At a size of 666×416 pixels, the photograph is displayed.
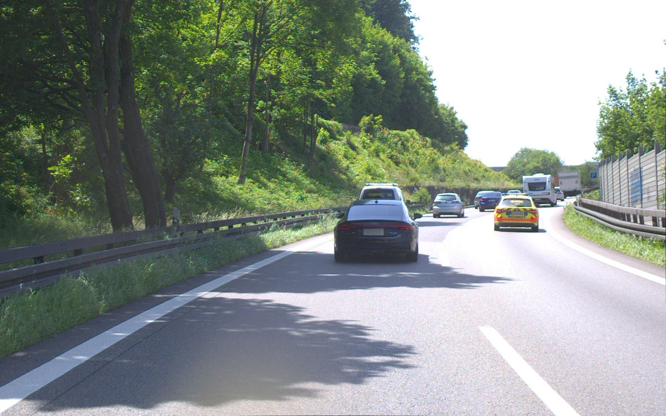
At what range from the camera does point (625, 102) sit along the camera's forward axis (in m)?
65.4

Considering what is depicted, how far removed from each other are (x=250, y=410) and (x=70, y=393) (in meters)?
1.47

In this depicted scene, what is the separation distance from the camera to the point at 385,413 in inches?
325

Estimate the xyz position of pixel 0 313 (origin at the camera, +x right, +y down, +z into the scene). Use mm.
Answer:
(-3143, 1037, 11304)

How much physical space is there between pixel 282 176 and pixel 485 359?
58.9 meters

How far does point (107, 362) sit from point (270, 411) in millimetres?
2715

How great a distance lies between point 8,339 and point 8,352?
0.24m

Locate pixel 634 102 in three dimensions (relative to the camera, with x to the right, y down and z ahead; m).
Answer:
(16.61, -5.48, 64.93)

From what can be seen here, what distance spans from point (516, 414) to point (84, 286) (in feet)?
24.4

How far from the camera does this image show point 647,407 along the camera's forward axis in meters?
8.84

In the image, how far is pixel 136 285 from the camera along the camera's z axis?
1632cm

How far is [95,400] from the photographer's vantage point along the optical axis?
8.75 meters

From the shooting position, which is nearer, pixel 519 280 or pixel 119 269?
pixel 119 269

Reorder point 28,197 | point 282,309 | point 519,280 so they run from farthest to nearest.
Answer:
1. point 28,197
2. point 519,280
3. point 282,309

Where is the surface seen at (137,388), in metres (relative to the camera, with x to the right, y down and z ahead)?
(-1.52, 1.43, 9.30)

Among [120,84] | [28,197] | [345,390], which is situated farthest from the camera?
[28,197]

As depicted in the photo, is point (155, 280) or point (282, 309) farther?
point (155, 280)

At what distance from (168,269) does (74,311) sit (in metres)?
5.92

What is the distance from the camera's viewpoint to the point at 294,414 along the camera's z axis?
832 centimetres

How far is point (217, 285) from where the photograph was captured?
780 inches

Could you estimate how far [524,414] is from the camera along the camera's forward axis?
8471 millimetres

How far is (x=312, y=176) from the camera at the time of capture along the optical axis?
72925 mm
